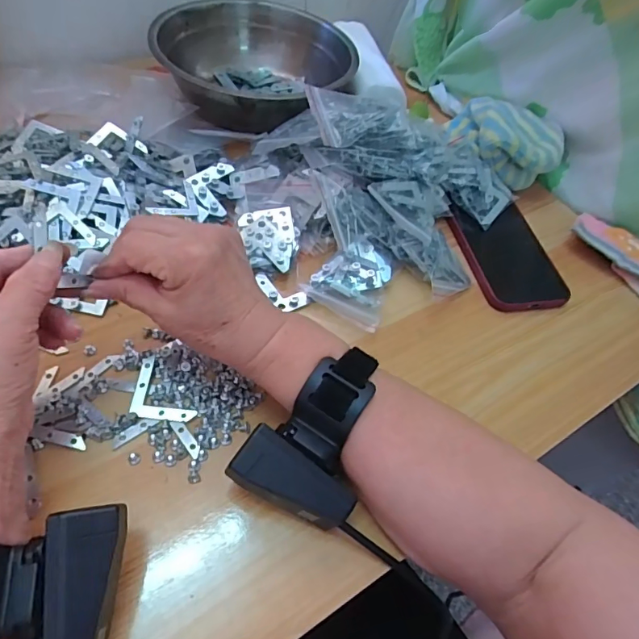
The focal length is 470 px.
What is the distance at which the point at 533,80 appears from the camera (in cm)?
50.5

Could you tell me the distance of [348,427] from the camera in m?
0.256

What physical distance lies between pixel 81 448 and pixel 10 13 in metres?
0.520

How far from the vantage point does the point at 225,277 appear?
0.258 meters

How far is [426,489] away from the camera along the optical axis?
0.810 ft

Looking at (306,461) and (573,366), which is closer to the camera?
(306,461)

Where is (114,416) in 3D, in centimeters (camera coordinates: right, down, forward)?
(-13.1, 6.2, 29.8)

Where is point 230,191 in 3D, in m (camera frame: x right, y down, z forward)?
(-0.081, -0.116, 0.420)

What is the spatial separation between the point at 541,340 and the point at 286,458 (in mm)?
244

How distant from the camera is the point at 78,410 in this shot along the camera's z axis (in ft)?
0.973

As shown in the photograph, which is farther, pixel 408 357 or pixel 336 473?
pixel 408 357

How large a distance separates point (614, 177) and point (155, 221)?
452mm

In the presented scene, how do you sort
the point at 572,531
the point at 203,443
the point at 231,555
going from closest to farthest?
the point at 572,531, the point at 231,555, the point at 203,443

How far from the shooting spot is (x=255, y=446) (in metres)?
0.257

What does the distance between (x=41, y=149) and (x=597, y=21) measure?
1.703ft

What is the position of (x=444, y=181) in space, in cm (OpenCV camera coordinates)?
(12.5, -13.7, 46.5)

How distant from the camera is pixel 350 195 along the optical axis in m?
0.400

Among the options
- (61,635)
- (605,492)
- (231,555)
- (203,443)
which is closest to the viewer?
(61,635)

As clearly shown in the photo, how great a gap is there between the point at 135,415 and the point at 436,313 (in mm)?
241

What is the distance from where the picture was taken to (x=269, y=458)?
0.841 feet

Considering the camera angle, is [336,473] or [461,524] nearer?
[461,524]

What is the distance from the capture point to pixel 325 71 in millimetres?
556

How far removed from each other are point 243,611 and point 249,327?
15.3 centimetres
